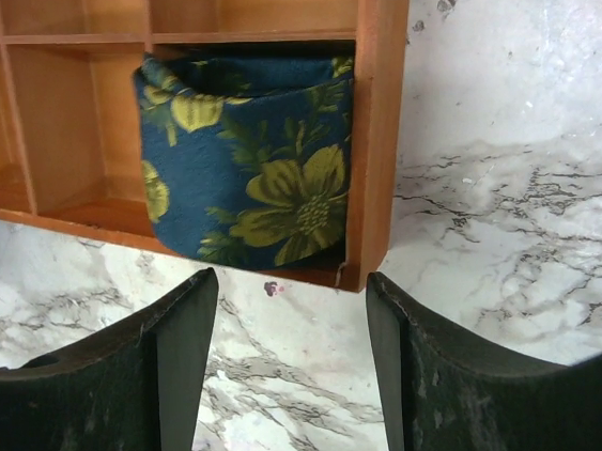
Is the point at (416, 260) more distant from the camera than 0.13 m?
Yes.
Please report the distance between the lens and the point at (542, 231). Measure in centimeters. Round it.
~17 cm.
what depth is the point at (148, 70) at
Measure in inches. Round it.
~5 in.
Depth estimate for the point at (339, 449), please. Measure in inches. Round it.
~10 in.
